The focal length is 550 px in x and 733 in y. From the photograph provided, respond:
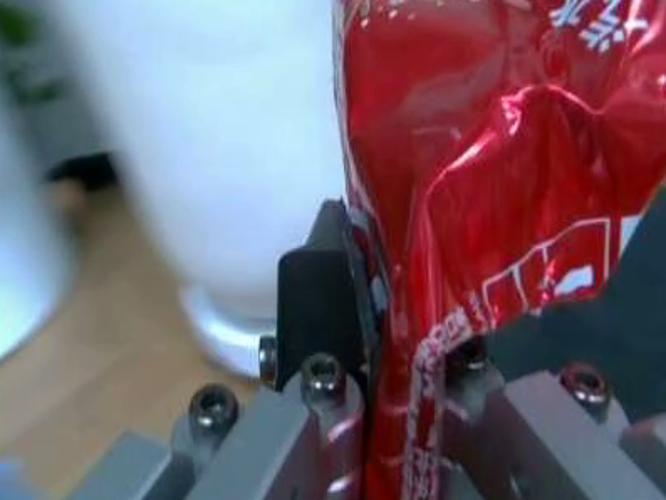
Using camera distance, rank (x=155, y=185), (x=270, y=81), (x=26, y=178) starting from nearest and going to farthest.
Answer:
1. (x=270, y=81)
2. (x=155, y=185)
3. (x=26, y=178)

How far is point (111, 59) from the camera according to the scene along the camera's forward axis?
0.568 m

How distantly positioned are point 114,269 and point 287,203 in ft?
2.293

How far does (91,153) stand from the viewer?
4.556ft

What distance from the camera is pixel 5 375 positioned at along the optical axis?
1.018 metres

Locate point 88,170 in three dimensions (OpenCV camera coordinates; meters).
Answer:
(-0.661, -0.160, 1.407)

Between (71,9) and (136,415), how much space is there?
49.3 centimetres

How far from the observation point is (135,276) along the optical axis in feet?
3.639

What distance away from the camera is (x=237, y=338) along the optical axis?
2.391 ft

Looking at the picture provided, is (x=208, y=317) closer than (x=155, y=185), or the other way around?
(x=155, y=185)

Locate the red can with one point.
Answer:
[519,138]

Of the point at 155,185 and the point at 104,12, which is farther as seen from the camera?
the point at 155,185

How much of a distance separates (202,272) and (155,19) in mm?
262

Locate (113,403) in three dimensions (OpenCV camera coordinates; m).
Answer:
(-0.370, 0.193, 0.888)

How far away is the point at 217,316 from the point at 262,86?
0.312 m

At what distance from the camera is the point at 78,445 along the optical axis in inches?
33.40

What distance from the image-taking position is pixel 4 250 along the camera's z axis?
3.249 ft

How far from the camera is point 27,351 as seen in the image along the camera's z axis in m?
1.051
